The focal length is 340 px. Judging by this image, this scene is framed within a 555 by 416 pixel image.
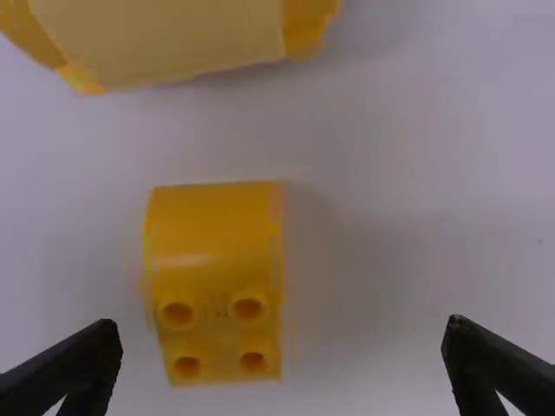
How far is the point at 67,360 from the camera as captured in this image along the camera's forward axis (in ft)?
0.239

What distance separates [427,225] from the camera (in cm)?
9.9

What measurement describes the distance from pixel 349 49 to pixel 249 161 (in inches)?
1.42

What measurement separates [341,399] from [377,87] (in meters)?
0.109

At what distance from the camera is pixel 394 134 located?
88 mm

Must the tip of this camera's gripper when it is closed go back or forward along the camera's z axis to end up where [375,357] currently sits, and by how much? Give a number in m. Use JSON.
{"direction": "forward", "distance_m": 0.024}

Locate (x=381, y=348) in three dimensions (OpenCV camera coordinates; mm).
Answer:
(35, 47, 117)

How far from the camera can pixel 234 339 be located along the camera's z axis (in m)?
0.083

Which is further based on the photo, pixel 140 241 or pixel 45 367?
pixel 140 241

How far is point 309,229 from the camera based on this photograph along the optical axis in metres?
0.097

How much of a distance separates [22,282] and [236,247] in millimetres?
71

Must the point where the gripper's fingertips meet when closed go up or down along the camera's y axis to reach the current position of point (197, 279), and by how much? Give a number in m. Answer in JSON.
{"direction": "up", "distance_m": 0.020}

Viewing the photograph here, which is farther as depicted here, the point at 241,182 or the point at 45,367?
the point at 241,182

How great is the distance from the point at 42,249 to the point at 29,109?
3.9 centimetres

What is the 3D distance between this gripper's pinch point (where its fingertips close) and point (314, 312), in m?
0.018

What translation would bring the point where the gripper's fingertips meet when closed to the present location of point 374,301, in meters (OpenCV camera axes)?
(0.030, -0.006, 0.014)

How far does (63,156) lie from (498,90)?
111 millimetres

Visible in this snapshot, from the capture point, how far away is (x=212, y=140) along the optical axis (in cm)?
8.6

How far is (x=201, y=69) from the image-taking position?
6.0 cm

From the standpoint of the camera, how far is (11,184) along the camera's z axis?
8.7cm

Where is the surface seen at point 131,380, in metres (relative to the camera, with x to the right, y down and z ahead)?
(-0.051, 0.058, 0.116)

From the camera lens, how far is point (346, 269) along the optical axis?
0.103 meters

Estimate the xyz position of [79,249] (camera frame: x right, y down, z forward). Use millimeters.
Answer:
(-57, 11, 96)

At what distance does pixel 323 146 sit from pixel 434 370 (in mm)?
94
